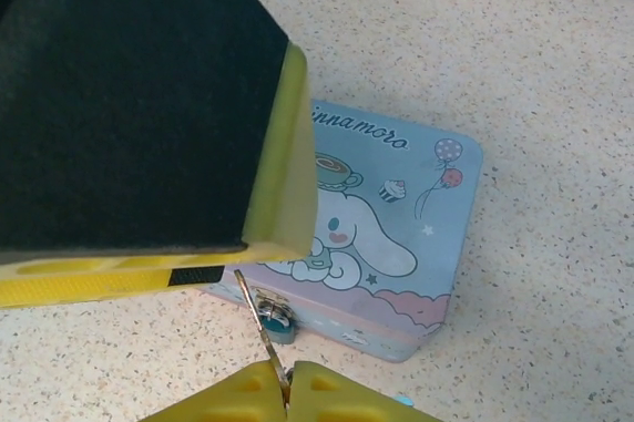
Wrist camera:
Would lining up on the tin near (x=412, y=255) mean heading right?
a: Yes
b: No
a
How far ahead of the fingertips, along the gripper's axis, is the padlock near (x=278, y=323)?
a: 13.8 centimetres
b: 4.2 centimetres
c: 9.2 centimetres
d: 6.2 centimetres
a
How far ahead of the fingertips is the tin near (x=412, y=255), measured along the gripper's pointing direction?
a: 21.7 centimetres
b: 12.7 centimetres
b
How far must the arm move sideways so the gripper is aligned with the padlock near (x=278, y=323), in cm?
left: 0.3 centimetres
